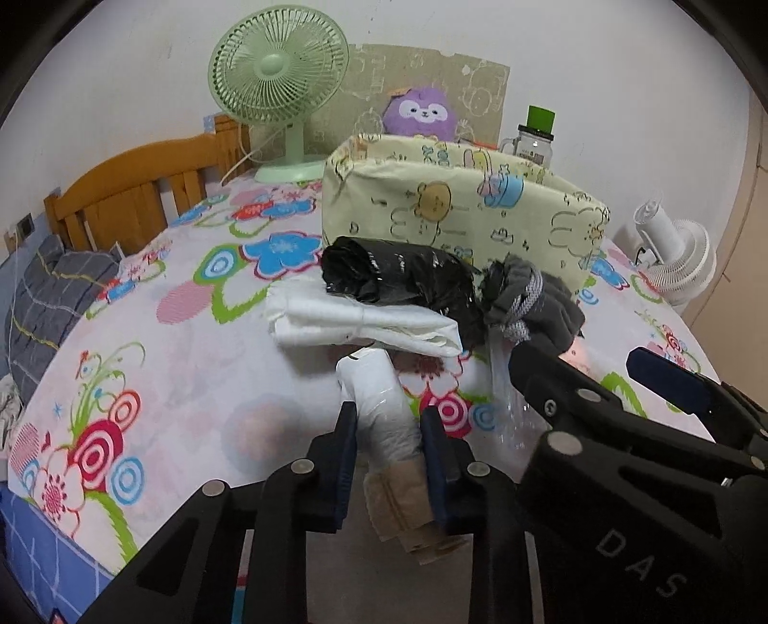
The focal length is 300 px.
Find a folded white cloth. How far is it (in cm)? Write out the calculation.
Pixel: (365, 327)
Opposite edges: (264, 307), (456, 323)
Apparent size = √((456 - 264)² + (323 - 307)²) = 193 px
Real size ≈ 8.9 cm
Distance from the camera = focal length × real size / apparent size = 300 × 8.9 / 193 = 13.8 cm
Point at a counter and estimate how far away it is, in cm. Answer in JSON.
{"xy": [192, 365], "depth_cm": 15.8}
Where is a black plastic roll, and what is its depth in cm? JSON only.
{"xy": [399, 279], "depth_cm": 12.5}
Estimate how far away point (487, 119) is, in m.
0.49
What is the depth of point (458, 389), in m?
0.16
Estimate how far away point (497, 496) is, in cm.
6.0
